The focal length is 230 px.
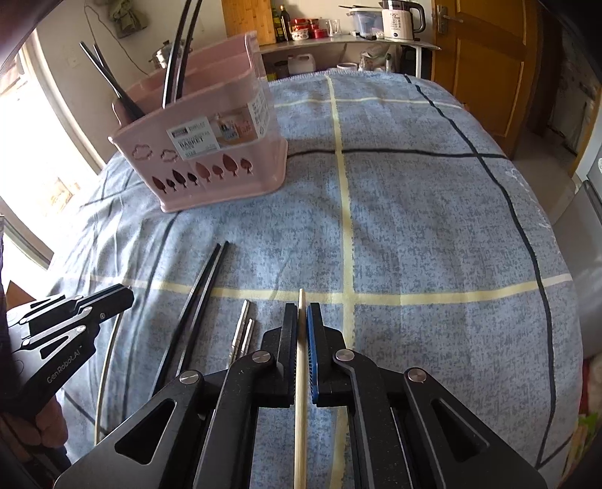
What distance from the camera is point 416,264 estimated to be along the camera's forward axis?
141 mm

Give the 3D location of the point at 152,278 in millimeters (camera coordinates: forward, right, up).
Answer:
(178, -133, -24)

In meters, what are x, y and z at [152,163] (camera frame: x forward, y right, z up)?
(0.173, -0.138, 0.083)

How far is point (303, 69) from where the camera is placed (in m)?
1.07

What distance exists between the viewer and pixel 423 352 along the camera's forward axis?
0.370 ft

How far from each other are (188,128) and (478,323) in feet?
0.82

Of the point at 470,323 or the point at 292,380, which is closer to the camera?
the point at 292,380

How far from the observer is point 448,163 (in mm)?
186

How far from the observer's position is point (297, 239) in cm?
17.0

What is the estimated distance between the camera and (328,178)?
19.9 centimetres

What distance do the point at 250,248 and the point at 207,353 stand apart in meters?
0.08

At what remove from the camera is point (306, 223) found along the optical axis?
6.93 inches

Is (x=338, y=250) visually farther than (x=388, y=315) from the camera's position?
Yes

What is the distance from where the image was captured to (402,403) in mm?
61

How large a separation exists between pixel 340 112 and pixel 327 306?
10.24 inches

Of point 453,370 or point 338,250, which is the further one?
point 338,250

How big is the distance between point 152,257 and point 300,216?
0.479 feet

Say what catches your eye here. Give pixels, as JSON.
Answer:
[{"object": "wooden door", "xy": [485, 56]}, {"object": "kettle", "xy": [402, 18]}]
